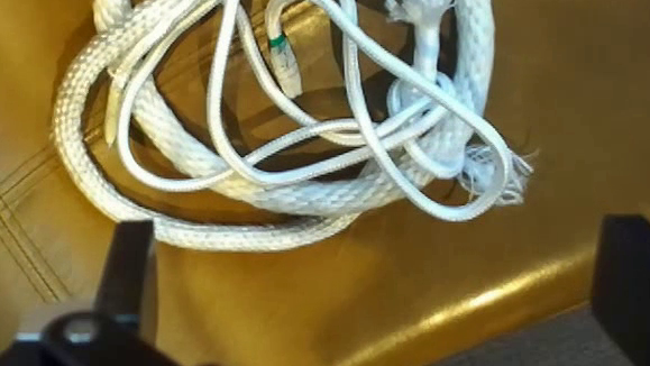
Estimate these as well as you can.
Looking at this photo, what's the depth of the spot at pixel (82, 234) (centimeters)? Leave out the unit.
43.2

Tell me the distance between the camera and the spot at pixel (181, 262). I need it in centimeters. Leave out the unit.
44.9

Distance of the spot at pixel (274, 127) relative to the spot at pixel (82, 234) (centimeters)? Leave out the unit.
11.8

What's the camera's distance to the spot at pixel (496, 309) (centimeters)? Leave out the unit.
46.6

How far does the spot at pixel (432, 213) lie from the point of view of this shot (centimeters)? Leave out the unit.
41.4

